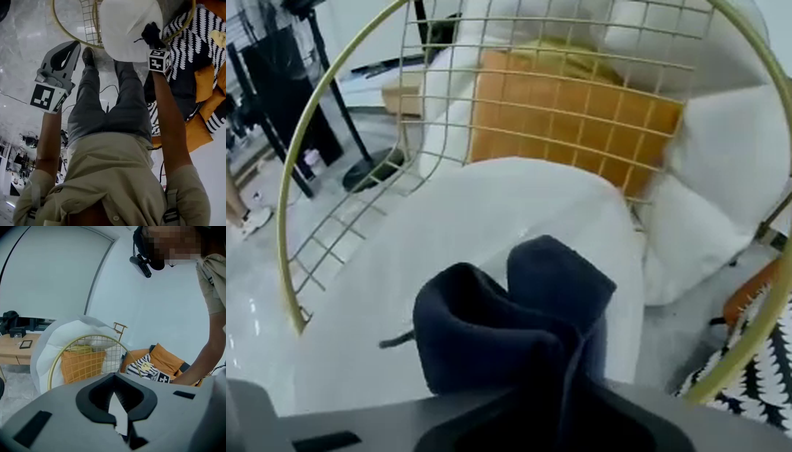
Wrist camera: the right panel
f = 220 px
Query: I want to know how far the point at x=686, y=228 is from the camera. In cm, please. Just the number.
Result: 37.5
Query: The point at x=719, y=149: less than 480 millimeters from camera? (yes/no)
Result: yes
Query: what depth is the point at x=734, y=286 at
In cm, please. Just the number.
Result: 57.0
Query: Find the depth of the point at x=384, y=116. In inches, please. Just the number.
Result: 87.7
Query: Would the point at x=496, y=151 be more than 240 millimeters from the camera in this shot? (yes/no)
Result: yes
